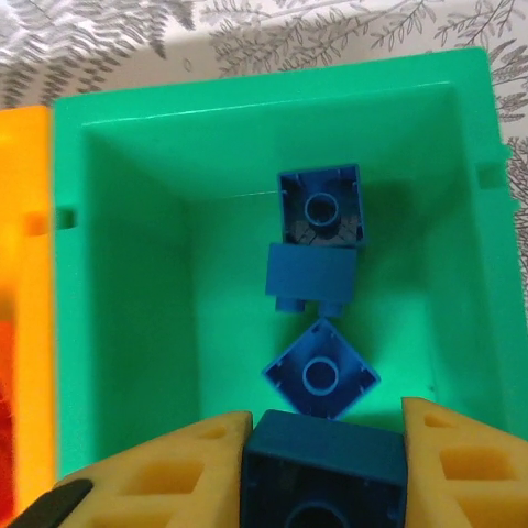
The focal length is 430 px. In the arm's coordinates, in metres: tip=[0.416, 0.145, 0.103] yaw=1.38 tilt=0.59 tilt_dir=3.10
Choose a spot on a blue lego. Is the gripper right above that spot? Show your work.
Blue lego: pixel (327, 473)
Spot straight below the gripper: (318, 427)
Error right in the image ≈ 0.003 m
Error up in the image ≈ -0.004 m
Image right, in the arm's axes = (cos(yaw), sin(yaw)) = (cos(1.38), sin(1.38)) = (0.190, 0.982)
Image up, in the arm's axes = (-sin(yaw), cos(yaw)) = (-0.982, 0.190)
Move = error right × image right + error up × image up = 0.003 × (0.190, 0.982) + (-0.004) × (-0.982, 0.190) = (0.004, 0.002) m
Goal = tip + move = (0.416, 0.145) + (0.004, 0.002) = (0.420, 0.147) m
Distance to move = √(0.004² + 0.002²) = 0.004 m
Lined up (within 0.02 m)? 0.004 < 0.02, so yes
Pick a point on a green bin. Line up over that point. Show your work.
Green bin: pixel (134, 276)
Spot straight below the gripper: (318, 427)
Error right in the image ≈ -0.061 m
Error up in the image ≈ 0.038 m
Image right, in the arm's axes = (cos(yaw), sin(yaw)) = (cos(1.38), sin(1.38)) = (0.190, 0.982)
Image up, in the arm's axes = (-sin(yaw), cos(yaw)) = (-0.982, 0.190)
Move = error right × image right + error up × image up = -0.061 × (0.190, 0.982) + 0.038 × (-0.982, 0.190) = (-0.049, -0.053) m
Goal = tip + move = (0.416, 0.145) + (-0.049, -0.053) = (0.367, 0.092) m
Distance to move = √((-0.049)² + (-0.053)²) = 0.072 m
Lined up before moving (within 0.02 m)? 0.072 ≥ 0.02, so no
